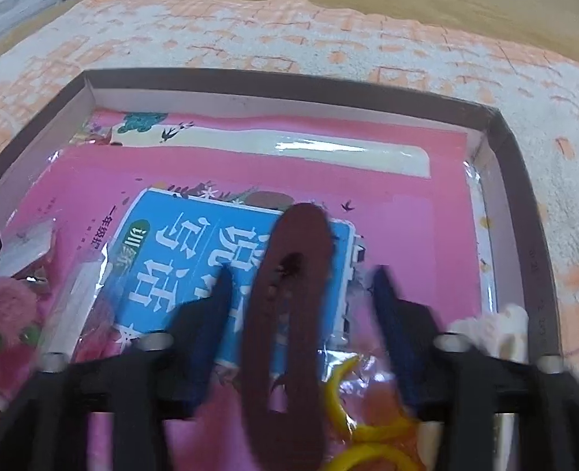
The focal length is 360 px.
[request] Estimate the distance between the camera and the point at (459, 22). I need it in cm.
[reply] 37.2
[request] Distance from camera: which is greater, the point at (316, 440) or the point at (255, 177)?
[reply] point at (255, 177)
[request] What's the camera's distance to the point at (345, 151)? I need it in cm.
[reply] 20.8
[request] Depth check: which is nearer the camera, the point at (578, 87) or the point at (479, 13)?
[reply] point at (578, 87)
